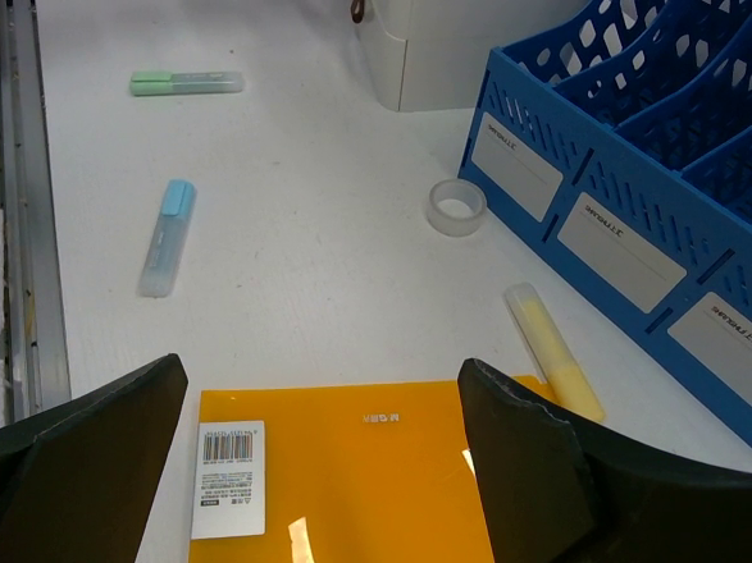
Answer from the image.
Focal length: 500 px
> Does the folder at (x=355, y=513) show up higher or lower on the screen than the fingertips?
lower
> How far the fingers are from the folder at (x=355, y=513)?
0.19 metres
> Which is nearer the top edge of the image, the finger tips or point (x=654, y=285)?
point (x=654, y=285)
